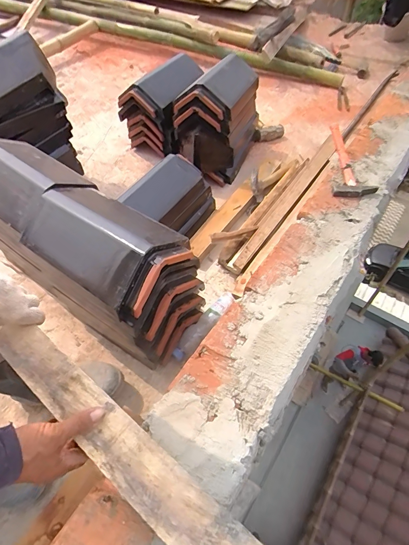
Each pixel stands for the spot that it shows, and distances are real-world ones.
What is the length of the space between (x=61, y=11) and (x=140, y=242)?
2.370 meters

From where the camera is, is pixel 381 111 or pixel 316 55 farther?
pixel 316 55

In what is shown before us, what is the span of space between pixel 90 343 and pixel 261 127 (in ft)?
3.834

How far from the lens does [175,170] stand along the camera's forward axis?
108.1 cm

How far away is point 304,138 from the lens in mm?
1505

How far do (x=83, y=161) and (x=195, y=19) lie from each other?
124.1 cm

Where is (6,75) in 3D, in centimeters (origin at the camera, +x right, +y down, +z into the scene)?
(-57.7, -57.3, 96.5)

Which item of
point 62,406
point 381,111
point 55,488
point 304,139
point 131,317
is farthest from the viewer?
point 304,139

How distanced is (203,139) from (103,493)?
1074 mm

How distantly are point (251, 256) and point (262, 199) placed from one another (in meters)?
0.333

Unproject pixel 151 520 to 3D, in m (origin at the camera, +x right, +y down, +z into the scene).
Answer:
(-0.059, 0.273, 0.364)

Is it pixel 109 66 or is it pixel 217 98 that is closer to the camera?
pixel 217 98

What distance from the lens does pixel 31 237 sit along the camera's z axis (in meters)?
0.721

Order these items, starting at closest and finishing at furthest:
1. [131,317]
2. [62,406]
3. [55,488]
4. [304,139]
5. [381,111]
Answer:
[62,406] < [131,317] < [55,488] < [381,111] < [304,139]

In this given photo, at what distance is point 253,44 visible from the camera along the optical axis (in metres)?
1.844

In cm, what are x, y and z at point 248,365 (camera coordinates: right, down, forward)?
(6.9, 14.7, 52.3)

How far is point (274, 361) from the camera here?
1.723ft

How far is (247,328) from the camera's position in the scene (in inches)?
22.30

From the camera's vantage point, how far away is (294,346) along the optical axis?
540 mm

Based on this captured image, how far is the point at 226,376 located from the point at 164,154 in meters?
1.075

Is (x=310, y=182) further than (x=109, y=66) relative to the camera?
No

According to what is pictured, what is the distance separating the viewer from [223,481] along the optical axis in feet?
1.412

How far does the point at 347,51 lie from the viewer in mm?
1972
